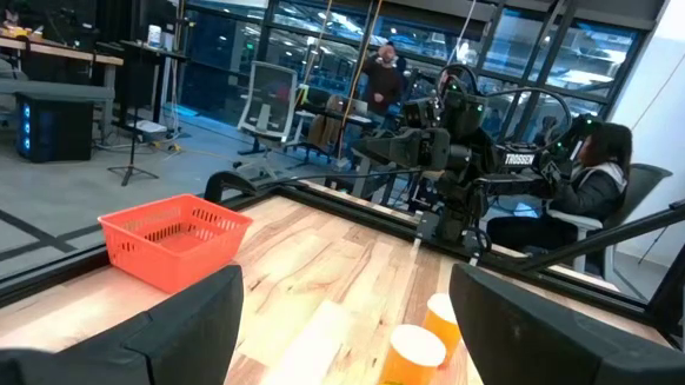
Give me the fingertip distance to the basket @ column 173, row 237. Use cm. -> Measured at the fingertips, my distance to the basket is 44.0 centimetres.
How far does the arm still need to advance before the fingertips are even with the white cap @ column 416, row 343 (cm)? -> Projected onto the approach axis, the distance from the fingertips to the white cap @ column 416, row 343 comes to 16.3 centimetres.
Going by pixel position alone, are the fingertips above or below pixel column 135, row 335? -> In the camera image, the fingertips are above pixel column 135, row 335.
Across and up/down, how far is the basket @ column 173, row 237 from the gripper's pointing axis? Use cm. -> The sideways and vertical offset from the gripper's axis to the basket @ column 173, row 237 is 19.9 centimetres to the left and 14.3 centimetres down.
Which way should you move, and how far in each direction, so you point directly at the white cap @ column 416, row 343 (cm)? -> Centering the claw on the white cap @ column 416, row 343 means moving it 7.2 centimetres to the right and 15.1 centimetres down.
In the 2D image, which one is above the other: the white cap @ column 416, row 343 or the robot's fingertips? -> In the 2D image, the robot's fingertips are above the white cap @ column 416, row 343.
